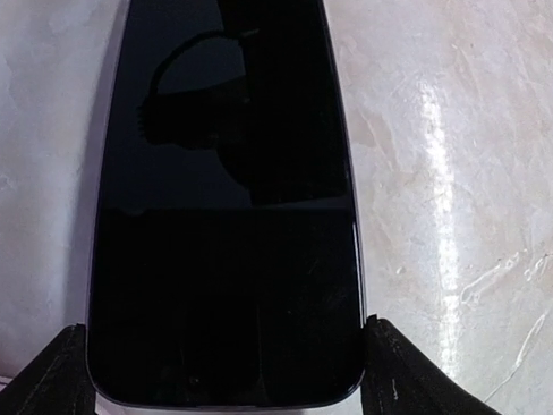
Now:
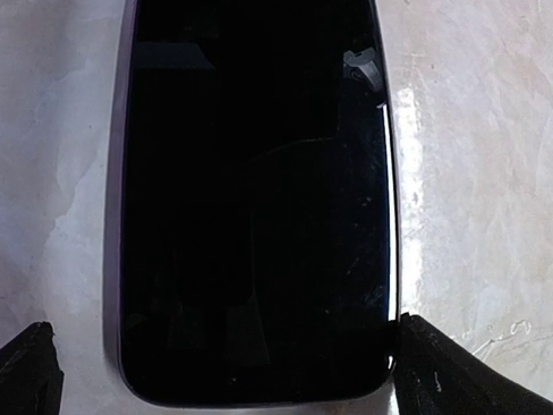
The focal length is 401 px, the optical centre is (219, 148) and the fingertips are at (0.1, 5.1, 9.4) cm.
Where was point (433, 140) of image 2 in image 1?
[480, 100]
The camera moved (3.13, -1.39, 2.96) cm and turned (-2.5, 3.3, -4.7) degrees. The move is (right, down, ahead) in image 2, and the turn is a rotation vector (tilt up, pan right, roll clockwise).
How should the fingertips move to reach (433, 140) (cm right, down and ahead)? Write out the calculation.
Same point in image 1: (480, 100)
Lens distortion: too large to triangulate
Estimated depth: about 10.8 cm
Right of the camera: about 6.4 cm
Down from the camera: about -0.3 cm
From the fingertips = (right, down, depth) - fingertips = (6.4, -0.3, 10.8) - (0.1, 5.1, 9.4) = (6.3, -5.4, 1.4) cm
If I closed now, would that point be between the fingertips? no
